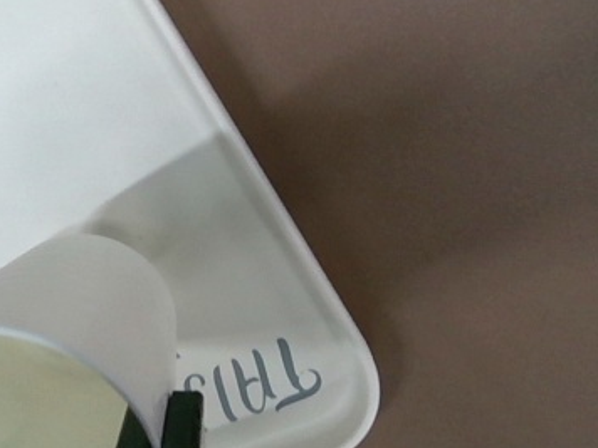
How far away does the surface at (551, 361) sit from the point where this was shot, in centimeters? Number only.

21.5

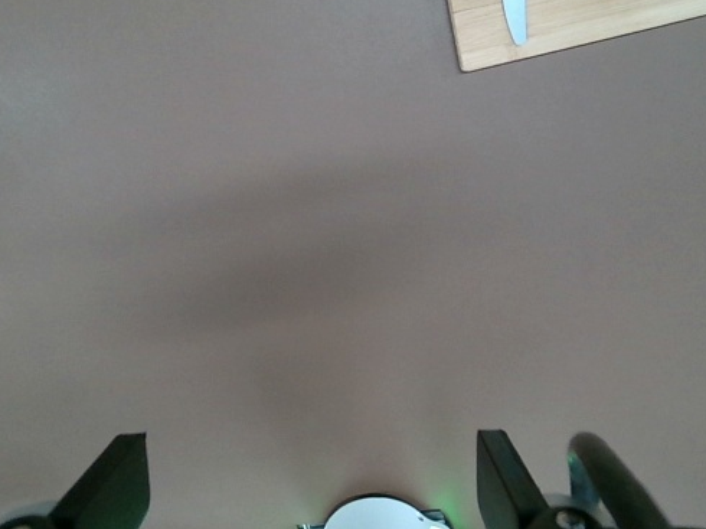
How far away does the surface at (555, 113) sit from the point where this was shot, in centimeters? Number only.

54.5

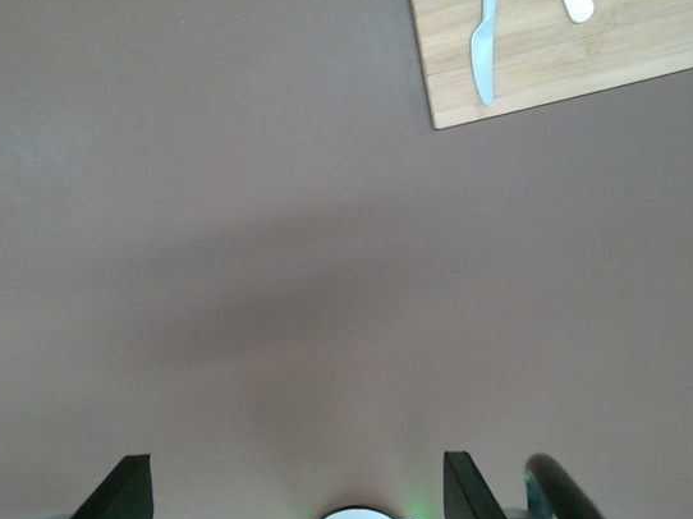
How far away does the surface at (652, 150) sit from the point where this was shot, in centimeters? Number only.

54.4

